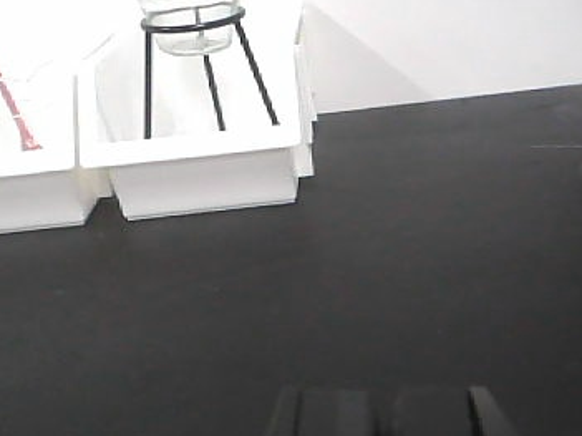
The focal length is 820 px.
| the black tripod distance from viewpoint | 25 in |
